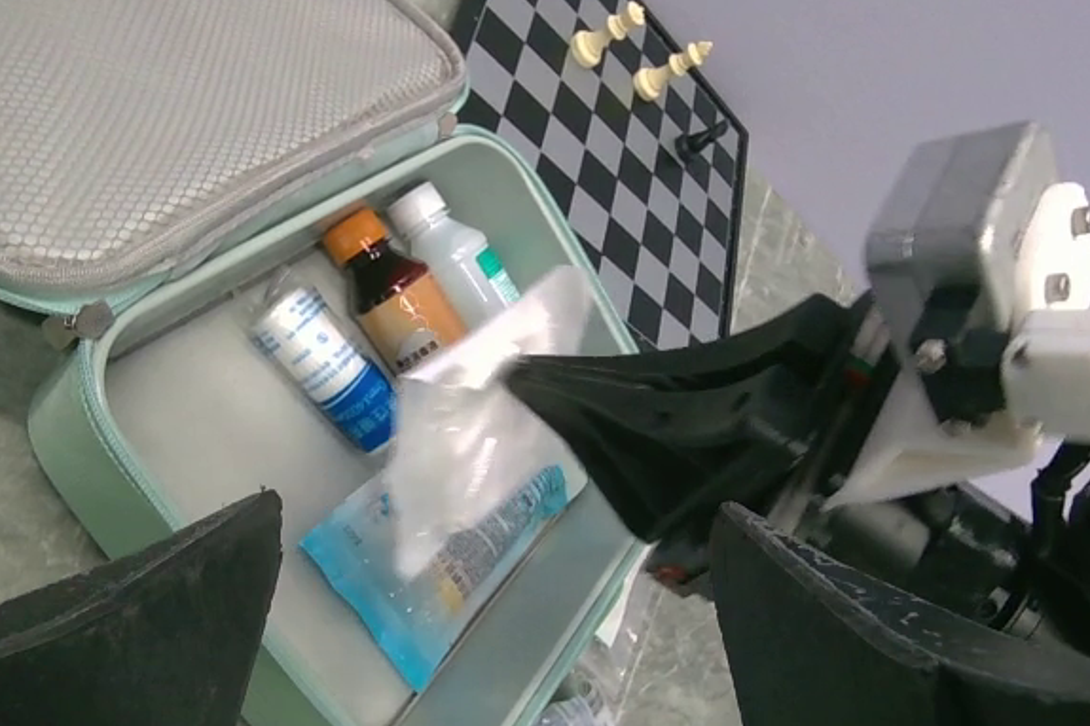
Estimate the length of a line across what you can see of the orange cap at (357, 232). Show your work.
True span: about 2.8 cm
Edges: (329, 250), (379, 220)
Span in pixels = sqrt((379 - 329)^2 + (250 - 220)^2) = 58 px
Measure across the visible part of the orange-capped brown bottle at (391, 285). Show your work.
True span: about 4.3 cm
Edges: (351, 310), (425, 265)
Span in pixels = sqrt((425 - 351)^2 + (310 - 265)^2) = 87 px
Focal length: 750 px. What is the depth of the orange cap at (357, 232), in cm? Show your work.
Distance = focal length * true span / span in pixels = 750 * 2.8 / 58 = 36.2 cm
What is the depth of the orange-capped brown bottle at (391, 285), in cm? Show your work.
Distance = focal length * true span / span in pixels = 750 * 4.3 / 87 = 37.1 cm
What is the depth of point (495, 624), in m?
0.383
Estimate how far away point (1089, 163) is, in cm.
69.2
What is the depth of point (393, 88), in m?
0.319
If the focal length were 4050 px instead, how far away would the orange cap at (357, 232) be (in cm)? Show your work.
Distance = focal length * true span / span in pixels = 4050 * 2.8 / 58 = 195.5 cm
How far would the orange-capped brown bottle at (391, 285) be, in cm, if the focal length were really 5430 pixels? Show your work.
Distance = focal length * true span / span in pixels = 5430 * 4.3 / 87 = 268.4 cm
